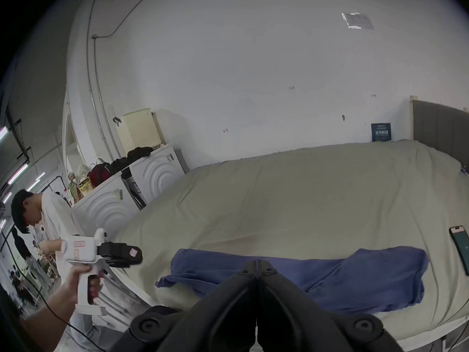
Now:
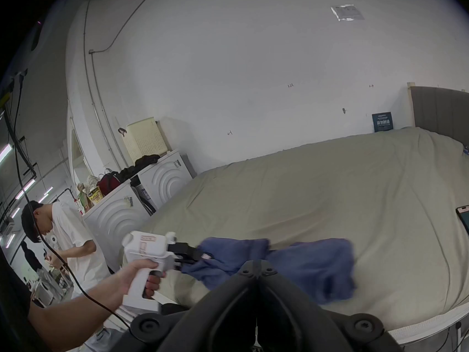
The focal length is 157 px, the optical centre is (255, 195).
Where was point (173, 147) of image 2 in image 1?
[167, 141]
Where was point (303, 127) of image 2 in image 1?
[300, 131]
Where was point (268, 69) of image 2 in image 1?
[271, 69]
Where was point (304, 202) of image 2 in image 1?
[298, 209]
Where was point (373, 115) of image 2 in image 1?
[373, 125]
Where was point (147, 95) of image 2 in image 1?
[145, 86]
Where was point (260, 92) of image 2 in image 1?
[260, 92]
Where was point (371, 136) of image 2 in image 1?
[368, 145]
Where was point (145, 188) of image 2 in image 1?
[135, 181]
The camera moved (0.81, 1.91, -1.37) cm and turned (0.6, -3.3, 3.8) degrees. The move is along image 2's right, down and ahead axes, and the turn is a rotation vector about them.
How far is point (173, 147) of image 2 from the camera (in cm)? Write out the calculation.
Match in image 1: (167, 141)
Lens distortion: too large to triangulate
Estimated depth ≈ 166.4 cm
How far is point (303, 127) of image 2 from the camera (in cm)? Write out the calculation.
Match in image 1: (300, 131)
Lens distortion: too large to triangulate
Estimated depth ≈ 112.2 cm
